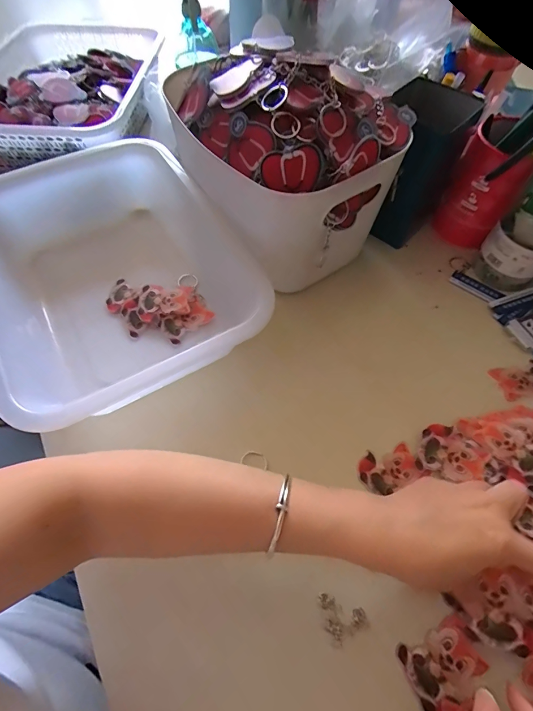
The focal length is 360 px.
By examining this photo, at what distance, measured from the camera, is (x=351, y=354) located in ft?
1.52

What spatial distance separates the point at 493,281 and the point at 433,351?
4.26 inches

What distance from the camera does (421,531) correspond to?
0.24 meters

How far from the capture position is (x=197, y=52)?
23.30 inches

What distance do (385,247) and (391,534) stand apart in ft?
1.16

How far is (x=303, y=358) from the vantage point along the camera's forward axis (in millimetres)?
445

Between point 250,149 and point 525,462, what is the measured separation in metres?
0.37

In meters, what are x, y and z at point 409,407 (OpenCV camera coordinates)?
(0.195, 0.070, 0.486)

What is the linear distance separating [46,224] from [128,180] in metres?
0.13

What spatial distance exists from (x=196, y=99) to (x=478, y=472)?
437 millimetres

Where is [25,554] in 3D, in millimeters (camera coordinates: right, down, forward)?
(-128, 106, 191)

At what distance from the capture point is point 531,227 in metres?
0.38

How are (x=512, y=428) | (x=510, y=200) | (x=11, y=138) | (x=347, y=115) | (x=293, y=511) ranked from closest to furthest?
1. (x=293, y=511)
2. (x=347, y=115)
3. (x=512, y=428)
4. (x=510, y=200)
5. (x=11, y=138)

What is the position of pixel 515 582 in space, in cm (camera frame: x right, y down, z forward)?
(18.8, 17.1, 26.9)

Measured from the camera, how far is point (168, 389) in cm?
36.7

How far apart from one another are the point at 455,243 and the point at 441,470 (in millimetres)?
306

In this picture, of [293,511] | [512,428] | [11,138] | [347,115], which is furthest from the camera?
[11,138]

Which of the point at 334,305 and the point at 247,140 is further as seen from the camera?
the point at 334,305

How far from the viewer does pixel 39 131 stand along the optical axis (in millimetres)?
454

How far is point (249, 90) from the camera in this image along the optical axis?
1.035 ft

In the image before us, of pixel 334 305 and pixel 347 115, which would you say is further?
pixel 334 305

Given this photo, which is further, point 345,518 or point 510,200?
point 510,200

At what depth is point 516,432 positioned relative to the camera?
1.094ft
